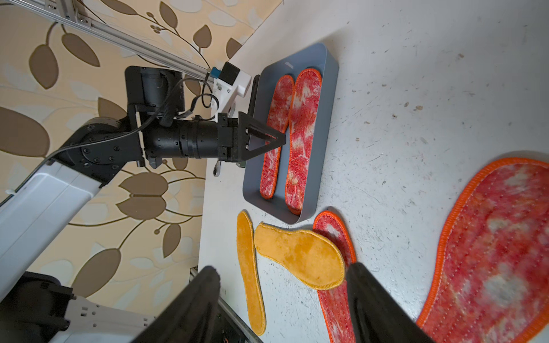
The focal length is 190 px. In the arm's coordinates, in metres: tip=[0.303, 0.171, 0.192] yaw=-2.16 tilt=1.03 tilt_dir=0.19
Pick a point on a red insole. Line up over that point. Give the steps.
Red insole: pixel (487, 303)
Going straight down, the gripper lands at: (406, 240)
Gap right in the picture ≈ 0.056 m
Gap up in the picture ≈ -0.039 m
Picture right, in the arm's axes = (cos(yaw), sin(yaw)) = (cos(-2.16), sin(-2.16)) = (-0.556, -0.831)
Picture up, in the arm's axes = (-sin(yaw), cos(yaw)) = (0.831, -0.556)
Move = gap right × picture right + gap up × picture up = 0.056 × (-0.556, -0.831) + (-0.039) × (0.831, -0.556) = (-0.064, -0.025) m
Goal = tip + move = (0.303, 0.171) + (-0.064, -0.025) = (0.239, 0.146) m
Length of the move = √((-0.064)² + (-0.025)²) = 0.069 m
Lined up to begin with (within 0.02 m)? 0.069 ≥ 0.02, so no
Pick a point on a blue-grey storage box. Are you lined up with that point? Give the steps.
Blue-grey storage box: pixel (315, 57)
Going straight down, the gripper lands at: (406, 240)
Gap right in the picture ≈ -0.095 m
Gap up in the picture ≈ 0.259 m
Picture right, in the arm's axes = (cos(yaw), sin(yaw)) = (cos(-2.16), sin(-2.16)) = (-0.556, -0.831)
Picture up, in the arm's axes = (-sin(yaw), cos(yaw)) = (0.831, -0.556)
Move = gap right × picture right + gap up × picture up = -0.095 × (-0.556, -0.831) + 0.259 × (0.831, -0.556) = (0.268, -0.065) m
Goal = tip + move = (0.303, 0.171) + (0.268, -0.065) = (0.571, 0.106) m
Length of the move = √(0.268² + (-0.065)²) = 0.276 m
Lined up (within 0.02 m)? 0.276 ≥ 0.02, so no
